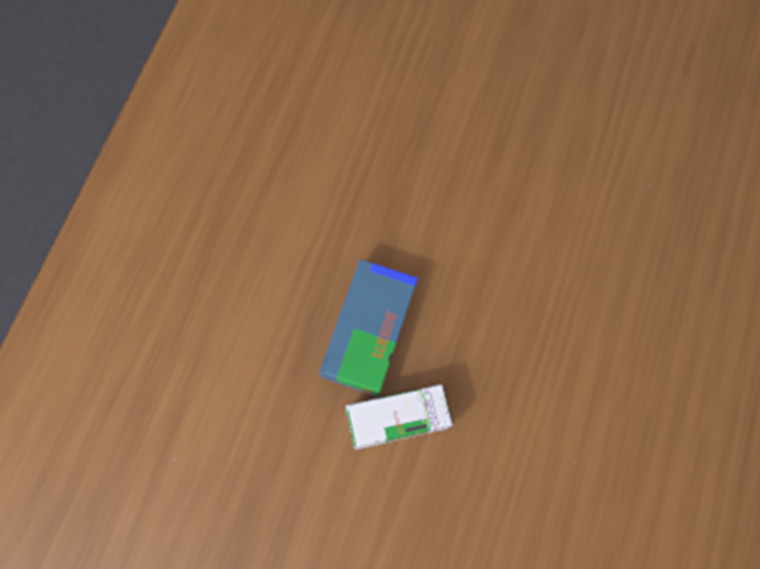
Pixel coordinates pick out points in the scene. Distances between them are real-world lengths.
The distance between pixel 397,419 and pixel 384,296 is 3.1 inches.
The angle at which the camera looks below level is 74°.
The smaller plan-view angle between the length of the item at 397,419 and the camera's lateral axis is 13°.
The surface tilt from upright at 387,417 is 90°.
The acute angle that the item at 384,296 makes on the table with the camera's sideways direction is 72°.
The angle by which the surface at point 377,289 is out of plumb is 90°.
